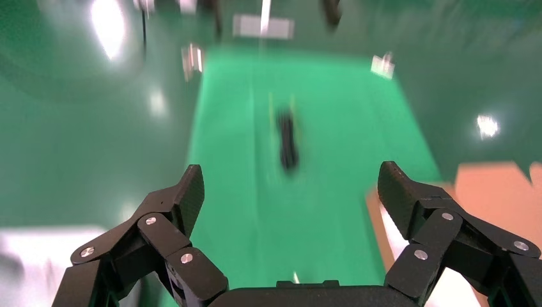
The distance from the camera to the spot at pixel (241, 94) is 0.702 m.
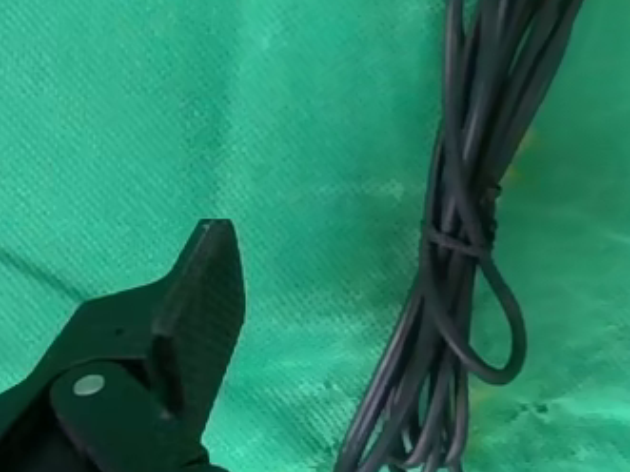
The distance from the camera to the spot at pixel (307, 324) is 0.166 m.
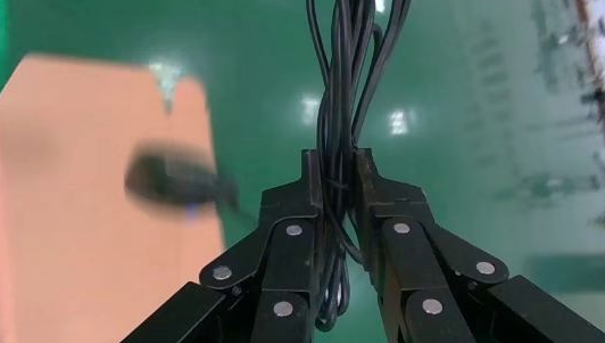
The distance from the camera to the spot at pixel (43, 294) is 0.427 m.
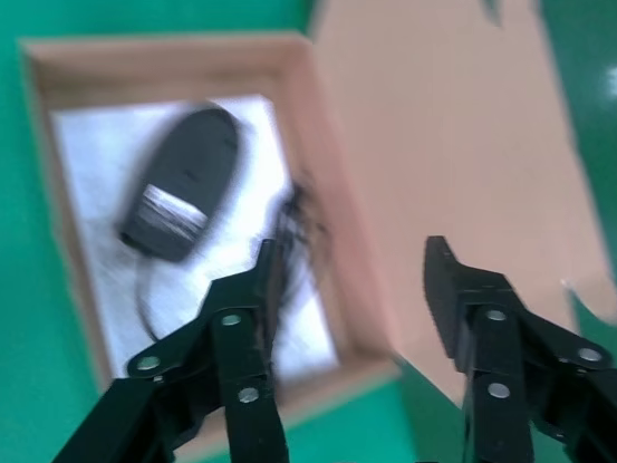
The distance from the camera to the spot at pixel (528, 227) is 0.391 m.
